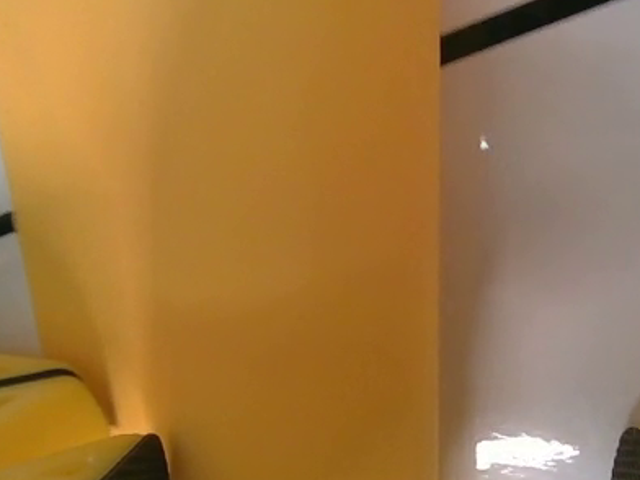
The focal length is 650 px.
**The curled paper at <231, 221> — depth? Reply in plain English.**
From the viewpoint of this photo, the curled paper at <231, 221> is 9.2 cm away.

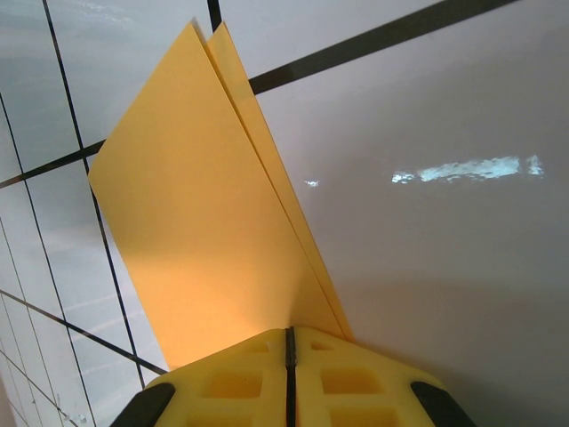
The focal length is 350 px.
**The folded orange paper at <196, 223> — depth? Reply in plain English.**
From the viewpoint of this photo, the folded orange paper at <196, 223> is 11.0 cm away.

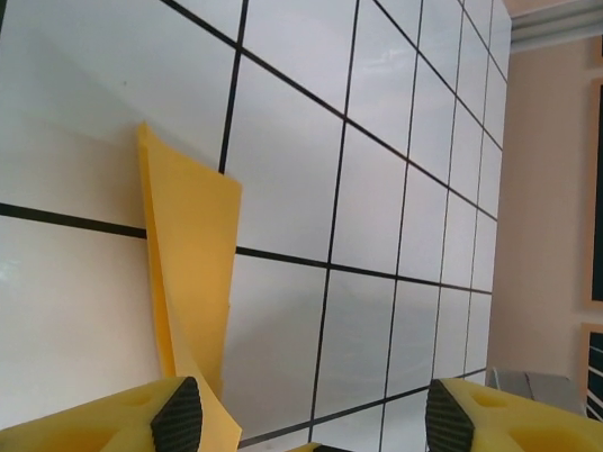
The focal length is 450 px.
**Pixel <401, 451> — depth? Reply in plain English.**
From the viewpoint of this photo, pixel <401, 451> is 38.3 cm away.

